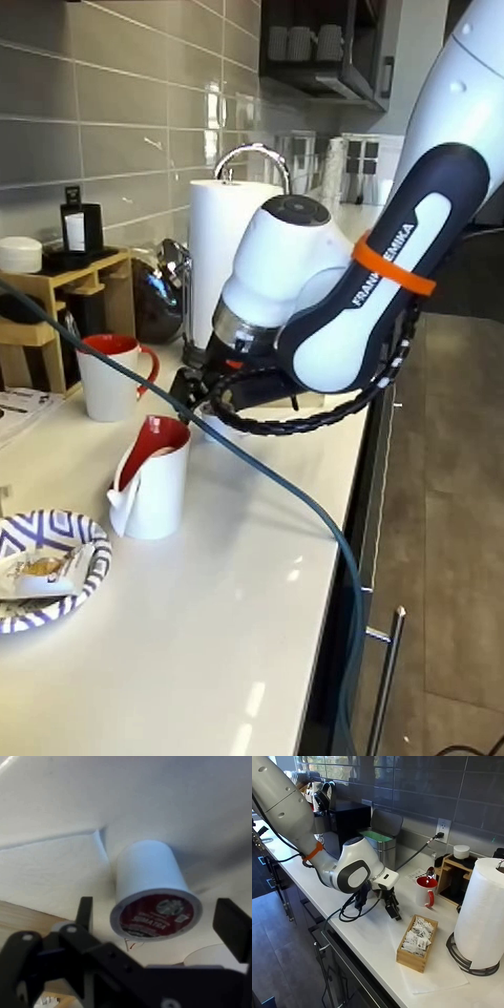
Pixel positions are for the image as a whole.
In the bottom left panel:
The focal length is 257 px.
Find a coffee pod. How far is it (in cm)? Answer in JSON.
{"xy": [149, 868], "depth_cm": 13.4}
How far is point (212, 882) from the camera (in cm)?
18.5
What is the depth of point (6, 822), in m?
0.143
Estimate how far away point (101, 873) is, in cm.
17.4
